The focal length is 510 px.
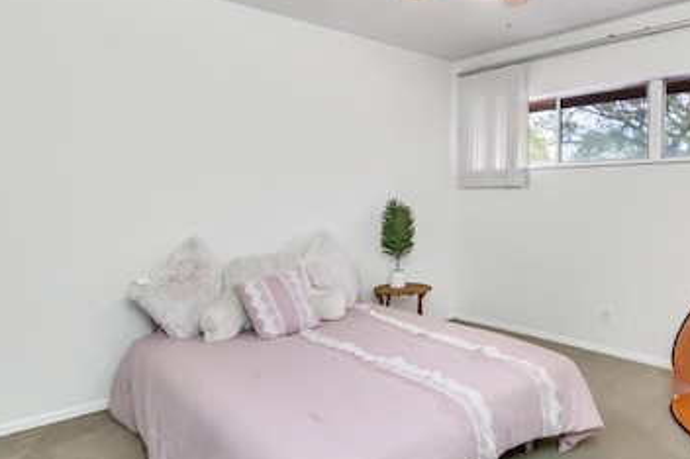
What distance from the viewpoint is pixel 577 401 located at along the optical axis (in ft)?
7.59

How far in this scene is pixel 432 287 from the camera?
4592 millimetres

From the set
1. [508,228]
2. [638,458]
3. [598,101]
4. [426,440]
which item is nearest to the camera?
[426,440]

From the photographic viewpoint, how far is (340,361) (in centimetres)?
257

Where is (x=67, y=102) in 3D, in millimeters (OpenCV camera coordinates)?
(-1474, -715, 3141)

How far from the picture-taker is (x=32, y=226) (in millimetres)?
3092

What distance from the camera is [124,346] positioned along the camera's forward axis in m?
3.35

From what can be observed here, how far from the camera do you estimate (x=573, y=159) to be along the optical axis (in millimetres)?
3818

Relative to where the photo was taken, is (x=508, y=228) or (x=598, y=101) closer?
(x=598, y=101)

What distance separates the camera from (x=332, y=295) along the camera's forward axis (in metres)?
3.39

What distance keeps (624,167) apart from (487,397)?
2.28 meters

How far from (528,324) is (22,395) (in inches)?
133

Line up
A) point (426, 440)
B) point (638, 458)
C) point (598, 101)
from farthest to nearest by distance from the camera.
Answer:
point (598, 101), point (638, 458), point (426, 440)

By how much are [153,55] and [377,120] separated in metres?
1.73

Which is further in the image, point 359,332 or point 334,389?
point 359,332

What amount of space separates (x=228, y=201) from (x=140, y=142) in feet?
2.10

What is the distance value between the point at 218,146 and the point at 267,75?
63 centimetres

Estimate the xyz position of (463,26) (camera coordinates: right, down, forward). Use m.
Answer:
(0.93, -1.57, 3.72)

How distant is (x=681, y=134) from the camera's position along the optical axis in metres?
3.10

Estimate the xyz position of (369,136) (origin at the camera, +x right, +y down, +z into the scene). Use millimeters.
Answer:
(244, -795, 4275)

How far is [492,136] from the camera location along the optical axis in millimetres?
4336

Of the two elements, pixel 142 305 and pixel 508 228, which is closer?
pixel 142 305

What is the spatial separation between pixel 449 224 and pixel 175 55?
2.71 metres
